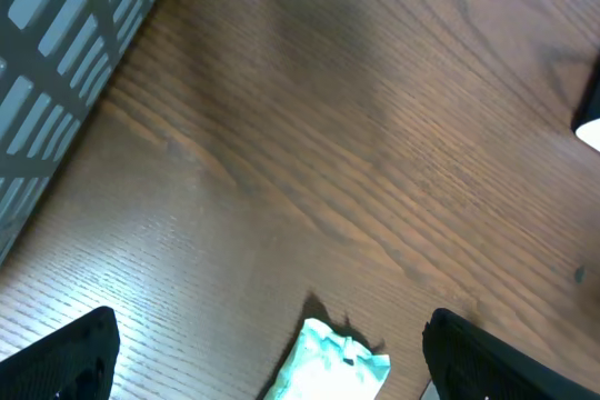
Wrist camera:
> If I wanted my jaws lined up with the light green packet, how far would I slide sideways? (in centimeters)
4.6 to the right
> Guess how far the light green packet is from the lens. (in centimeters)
26.6
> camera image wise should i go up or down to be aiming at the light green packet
down
